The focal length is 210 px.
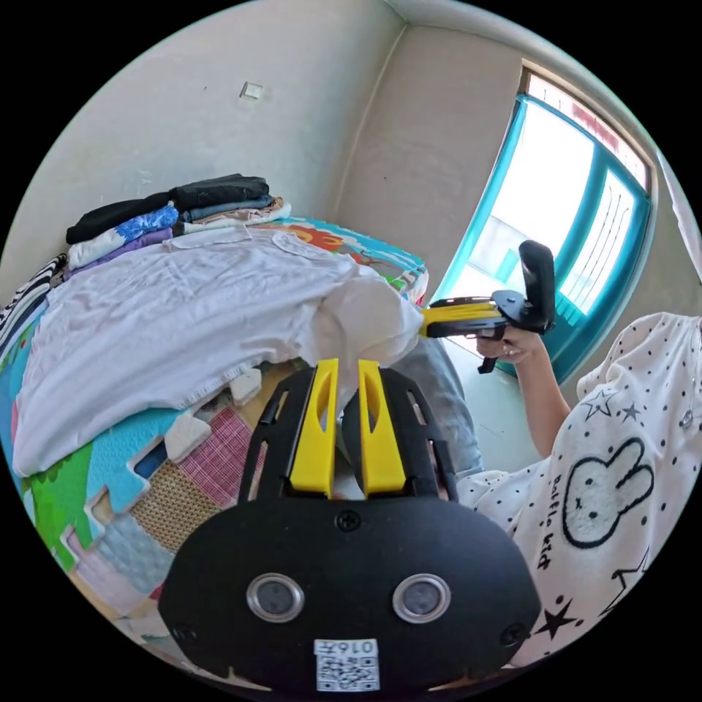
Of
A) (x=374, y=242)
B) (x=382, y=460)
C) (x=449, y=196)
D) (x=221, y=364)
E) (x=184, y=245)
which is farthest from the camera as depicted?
(x=449, y=196)

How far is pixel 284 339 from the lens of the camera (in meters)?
0.233

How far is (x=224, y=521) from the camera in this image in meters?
0.041

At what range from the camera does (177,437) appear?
0.137 metres

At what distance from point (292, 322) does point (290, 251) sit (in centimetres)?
28.0

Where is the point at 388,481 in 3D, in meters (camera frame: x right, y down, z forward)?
(0.012, 0.040, 0.061)

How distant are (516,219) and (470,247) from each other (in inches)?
21.36

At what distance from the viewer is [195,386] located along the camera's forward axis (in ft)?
0.550

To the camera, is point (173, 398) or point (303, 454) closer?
point (303, 454)

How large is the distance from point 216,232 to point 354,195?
1.470 meters

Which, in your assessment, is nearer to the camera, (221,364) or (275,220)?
(221,364)

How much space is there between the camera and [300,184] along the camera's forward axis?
113.0 centimetres

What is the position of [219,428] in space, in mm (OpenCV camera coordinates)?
(-135, 71, 178)

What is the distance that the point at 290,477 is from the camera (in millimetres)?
62

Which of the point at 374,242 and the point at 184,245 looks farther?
the point at 374,242

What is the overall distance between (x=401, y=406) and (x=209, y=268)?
1.411ft

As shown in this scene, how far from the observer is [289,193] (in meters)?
1.117

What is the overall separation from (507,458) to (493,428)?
8.90 inches

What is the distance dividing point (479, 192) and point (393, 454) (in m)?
1.836

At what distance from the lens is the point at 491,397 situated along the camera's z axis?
136.4 centimetres

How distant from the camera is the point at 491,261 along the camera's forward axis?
1.460 m

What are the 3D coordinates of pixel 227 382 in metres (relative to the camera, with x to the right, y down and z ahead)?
(-0.126, 0.024, 0.186)

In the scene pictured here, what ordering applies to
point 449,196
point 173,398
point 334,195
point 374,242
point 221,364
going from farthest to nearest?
point 334,195 > point 449,196 > point 374,242 > point 221,364 > point 173,398
